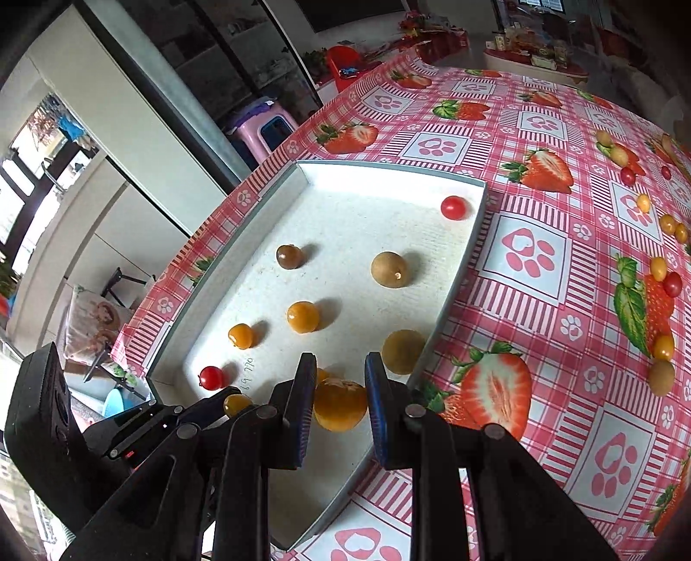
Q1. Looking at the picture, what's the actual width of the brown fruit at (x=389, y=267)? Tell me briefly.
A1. Around 2.5 cm, I'd say.

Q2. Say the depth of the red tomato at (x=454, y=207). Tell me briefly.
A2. 19.0 cm, roughly.

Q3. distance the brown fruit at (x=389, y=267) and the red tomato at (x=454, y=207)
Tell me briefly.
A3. Estimated: 7.9 cm.

